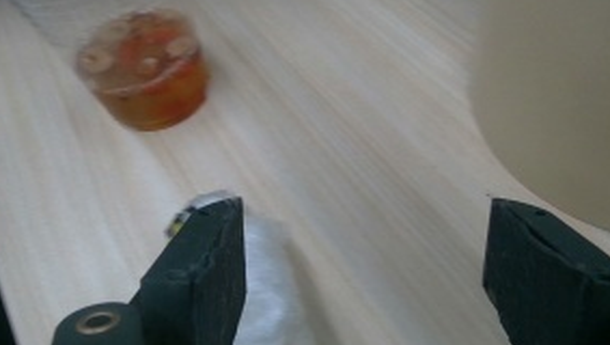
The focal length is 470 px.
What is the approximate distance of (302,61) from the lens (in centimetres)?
22.7

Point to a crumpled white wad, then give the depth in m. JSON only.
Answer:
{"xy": [268, 320], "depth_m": 0.142}

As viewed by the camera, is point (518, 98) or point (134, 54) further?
point (134, 54)

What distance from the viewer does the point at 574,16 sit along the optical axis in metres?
0.124

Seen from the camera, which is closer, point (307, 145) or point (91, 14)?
point (91, 14)

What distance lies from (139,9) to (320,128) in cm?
8.2

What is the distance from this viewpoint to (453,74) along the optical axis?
0.213 metres

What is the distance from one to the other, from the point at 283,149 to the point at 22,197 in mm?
110

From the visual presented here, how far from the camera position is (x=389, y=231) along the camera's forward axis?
0.172 m

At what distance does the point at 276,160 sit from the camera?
0.643 feet

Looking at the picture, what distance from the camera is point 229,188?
7.51 inches

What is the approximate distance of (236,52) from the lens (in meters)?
0.235

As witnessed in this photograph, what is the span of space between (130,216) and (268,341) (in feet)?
0.269

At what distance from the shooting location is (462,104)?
7.99 inches

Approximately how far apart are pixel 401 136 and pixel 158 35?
10.4cm

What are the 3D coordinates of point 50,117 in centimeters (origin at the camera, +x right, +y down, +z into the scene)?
(-11.8, -2.5, 22.3)

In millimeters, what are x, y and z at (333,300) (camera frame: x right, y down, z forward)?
(10, 45, 160)

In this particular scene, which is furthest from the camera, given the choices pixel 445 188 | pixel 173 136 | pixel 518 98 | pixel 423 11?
pixel 423 11
